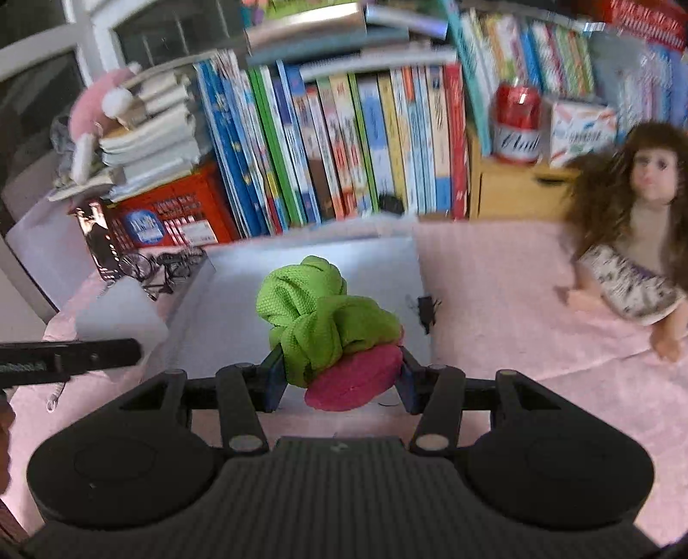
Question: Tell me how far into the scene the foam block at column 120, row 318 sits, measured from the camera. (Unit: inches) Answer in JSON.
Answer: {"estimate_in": 7.2}

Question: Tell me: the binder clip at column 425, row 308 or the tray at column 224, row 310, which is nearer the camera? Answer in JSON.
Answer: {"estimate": "binder clip"}

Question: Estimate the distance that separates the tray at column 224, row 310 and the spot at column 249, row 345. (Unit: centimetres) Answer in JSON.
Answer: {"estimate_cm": 7.5}

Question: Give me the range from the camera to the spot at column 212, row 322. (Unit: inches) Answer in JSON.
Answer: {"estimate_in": 14.9}

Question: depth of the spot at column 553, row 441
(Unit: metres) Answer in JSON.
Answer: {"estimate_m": 0.048}

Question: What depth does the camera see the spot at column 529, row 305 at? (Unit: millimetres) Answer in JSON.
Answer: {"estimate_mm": 313}

